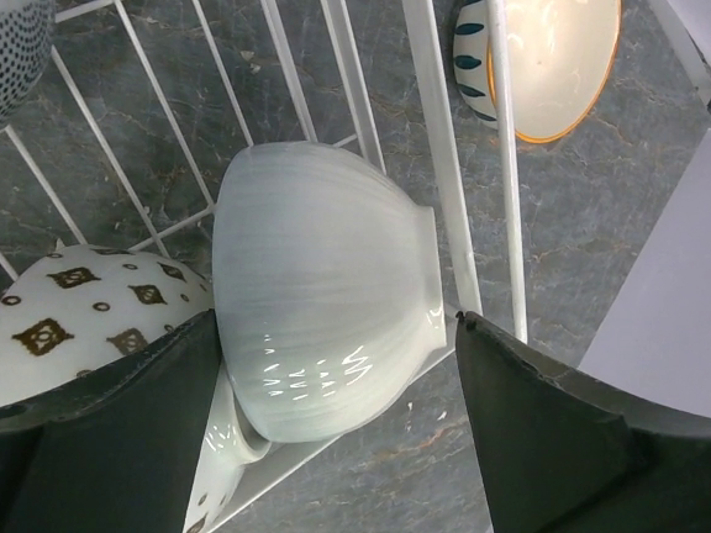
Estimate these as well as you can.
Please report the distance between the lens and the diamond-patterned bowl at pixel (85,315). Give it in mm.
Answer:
Close to 134 mm.
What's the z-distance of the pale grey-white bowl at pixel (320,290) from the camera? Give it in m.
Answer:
It's roughly 0.142 m from the lens.
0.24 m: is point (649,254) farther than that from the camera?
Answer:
yes
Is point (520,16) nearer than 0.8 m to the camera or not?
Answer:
yes
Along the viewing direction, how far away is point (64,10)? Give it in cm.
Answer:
Looks like 19.3 cm.
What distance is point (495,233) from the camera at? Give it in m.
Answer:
Looks like 0.387 m.
